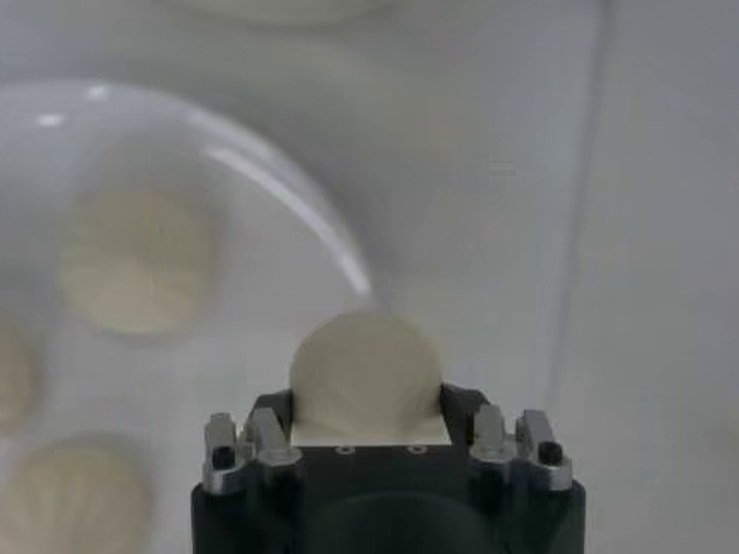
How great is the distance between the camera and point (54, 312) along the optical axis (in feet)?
0.80

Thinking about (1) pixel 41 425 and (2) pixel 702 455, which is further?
(2) pixel 702 455

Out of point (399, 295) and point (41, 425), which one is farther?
point (399, 295)

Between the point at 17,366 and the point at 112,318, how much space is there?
50 mm

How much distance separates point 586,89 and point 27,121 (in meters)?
0.35

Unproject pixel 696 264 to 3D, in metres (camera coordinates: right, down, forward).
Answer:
(0.223, -0.009, 0.347)

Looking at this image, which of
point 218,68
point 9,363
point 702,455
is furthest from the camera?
point 702,455

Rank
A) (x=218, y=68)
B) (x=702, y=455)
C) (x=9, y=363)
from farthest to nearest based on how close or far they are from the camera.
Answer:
1. (x=702, y=455)
2. (x=218, y=68)
3. (x=9, y=363)

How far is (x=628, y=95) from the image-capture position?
14.43 inches

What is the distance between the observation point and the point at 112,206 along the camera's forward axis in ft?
0.82

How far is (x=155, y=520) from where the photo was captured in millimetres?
269

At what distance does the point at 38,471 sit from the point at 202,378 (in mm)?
93

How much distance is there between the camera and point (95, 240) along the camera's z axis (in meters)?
0.25

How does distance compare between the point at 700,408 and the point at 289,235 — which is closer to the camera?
the point at 289,235

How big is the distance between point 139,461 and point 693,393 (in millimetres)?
345

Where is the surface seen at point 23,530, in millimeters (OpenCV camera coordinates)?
(-178, 130, 242)

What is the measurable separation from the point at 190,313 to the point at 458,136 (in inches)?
8.24

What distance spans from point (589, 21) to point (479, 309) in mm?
217

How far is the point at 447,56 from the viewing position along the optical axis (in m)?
0.33

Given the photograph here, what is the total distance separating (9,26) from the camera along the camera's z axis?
236 mm

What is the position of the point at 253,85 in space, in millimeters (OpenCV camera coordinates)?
(-67, -110, 284)

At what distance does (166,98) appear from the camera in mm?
240

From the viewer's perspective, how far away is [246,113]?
26.9 centimetres
